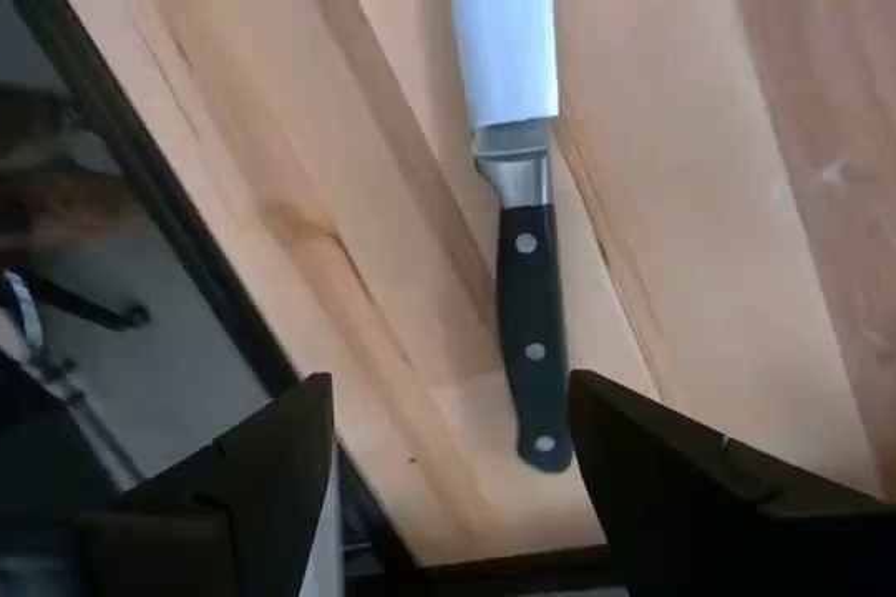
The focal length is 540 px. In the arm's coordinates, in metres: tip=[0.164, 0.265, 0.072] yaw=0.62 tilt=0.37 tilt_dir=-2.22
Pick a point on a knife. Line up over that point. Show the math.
Knife: pixel (526, 281)
Where the gripper would land: (522, 265)
Offset right in the picture: about 0.002 m
Offset up in the picture: about -0.005 m
Picture right, in the arm's axes = (cos(yaw), sin(yaw)) = (cos(0.62), sin(0.62)) = (0.814, 0.581)
Picture up, in the arm's axes = (-sin(yaw), cos(yaw)) = (-0.581, 0.814)
Move = offset right * picture right + offset up * picture up = 0.002 * (0.814, 0.581) + (-0.005) * (-0.581, 0.814) = (0.005, -0.003) m
New position = tip + move = (0.164, 0.265) + (0.005, -0.003) = (0.169, 0.262) m
Length of the move = sqrt(0.005^2 + (-0.003)^2) = 0.006 m
Lined up already (within 0.02 m)? 0.006 < 0.02, so yes
